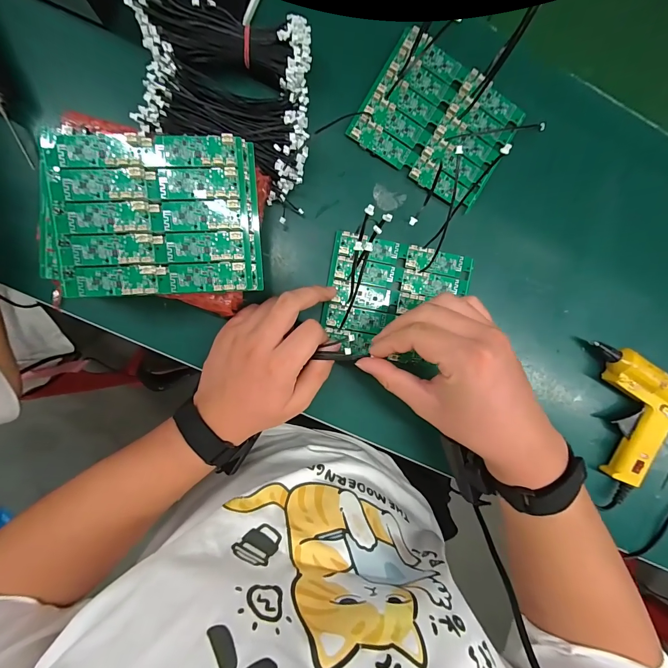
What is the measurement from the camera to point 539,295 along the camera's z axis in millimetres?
367

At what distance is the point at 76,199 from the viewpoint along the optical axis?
0.837 feet

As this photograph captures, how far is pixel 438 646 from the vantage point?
0.226 m

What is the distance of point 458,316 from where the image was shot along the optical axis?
253mm

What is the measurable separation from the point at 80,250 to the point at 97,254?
0.012 metres

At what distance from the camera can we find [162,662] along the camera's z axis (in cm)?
18.2

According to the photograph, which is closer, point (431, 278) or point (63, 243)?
point (63, 243)

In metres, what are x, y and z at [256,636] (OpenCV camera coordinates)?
(-0.048, 0.185, 0.206)

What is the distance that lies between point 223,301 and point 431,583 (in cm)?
29.8

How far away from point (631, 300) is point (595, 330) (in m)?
0.055

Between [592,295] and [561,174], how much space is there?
13.5 centimetres

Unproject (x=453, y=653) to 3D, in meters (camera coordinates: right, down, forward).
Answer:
(0.080, 0.213, 0.224)

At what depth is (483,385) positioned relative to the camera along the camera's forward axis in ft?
0.741

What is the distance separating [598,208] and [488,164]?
135mm

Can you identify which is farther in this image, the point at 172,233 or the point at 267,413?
the point at 267,413

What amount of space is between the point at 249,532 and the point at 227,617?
0.085m

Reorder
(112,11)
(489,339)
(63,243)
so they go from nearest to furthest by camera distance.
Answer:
(489,339) → (63,243) → (112,11)

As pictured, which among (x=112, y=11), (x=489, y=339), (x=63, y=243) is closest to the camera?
(x=489, y=339)

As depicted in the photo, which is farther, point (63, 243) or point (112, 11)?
point (112, 11)

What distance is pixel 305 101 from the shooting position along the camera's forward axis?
312mm

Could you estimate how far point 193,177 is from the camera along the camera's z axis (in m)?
0.263

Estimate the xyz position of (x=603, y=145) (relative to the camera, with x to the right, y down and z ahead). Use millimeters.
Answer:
(287, -201, 358)

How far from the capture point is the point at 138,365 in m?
0.920
